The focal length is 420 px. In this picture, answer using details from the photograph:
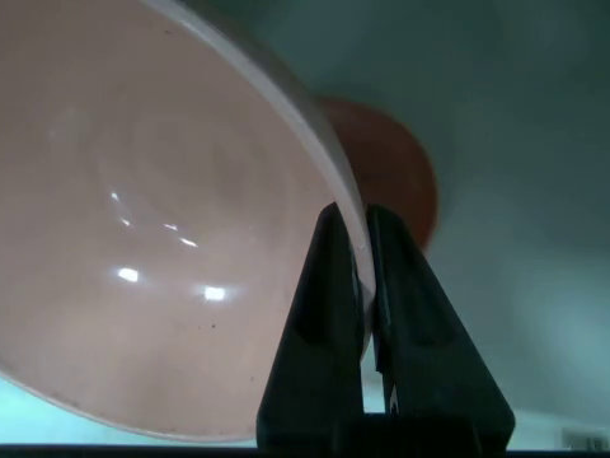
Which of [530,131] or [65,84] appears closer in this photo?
[65,84]

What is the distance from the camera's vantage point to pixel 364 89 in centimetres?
32.0

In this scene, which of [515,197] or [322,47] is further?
[322,47]

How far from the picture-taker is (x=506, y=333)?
0.199m

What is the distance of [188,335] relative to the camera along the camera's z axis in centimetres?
16.9

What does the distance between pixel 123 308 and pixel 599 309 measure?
22.1 cm

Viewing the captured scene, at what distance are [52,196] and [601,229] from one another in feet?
0.870

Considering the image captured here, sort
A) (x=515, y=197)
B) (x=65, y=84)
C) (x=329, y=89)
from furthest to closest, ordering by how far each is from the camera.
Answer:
(x=329, y=89)
(x=515, y=197)
(x=65, y=84)

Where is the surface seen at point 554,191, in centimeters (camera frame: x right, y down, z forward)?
(14.8, -2.2, 23.5)

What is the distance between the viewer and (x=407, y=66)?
324mm

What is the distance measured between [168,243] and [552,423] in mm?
182

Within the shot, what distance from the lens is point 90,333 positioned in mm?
169

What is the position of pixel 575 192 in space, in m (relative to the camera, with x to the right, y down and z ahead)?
(0.159, -0.021, 0.232)

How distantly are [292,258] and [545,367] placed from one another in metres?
0.135

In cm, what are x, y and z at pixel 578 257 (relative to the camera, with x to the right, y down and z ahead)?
(14.6, 1.5, 21.1)

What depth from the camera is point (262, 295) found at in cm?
15.8

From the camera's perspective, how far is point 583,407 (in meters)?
0.174

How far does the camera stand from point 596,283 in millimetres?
201

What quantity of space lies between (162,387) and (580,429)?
0.579 feet

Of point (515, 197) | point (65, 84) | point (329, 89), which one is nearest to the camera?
point (65, 84)

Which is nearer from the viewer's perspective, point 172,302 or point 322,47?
point 172,302

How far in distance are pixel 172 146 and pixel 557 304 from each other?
194 mm

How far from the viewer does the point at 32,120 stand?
14.6cm
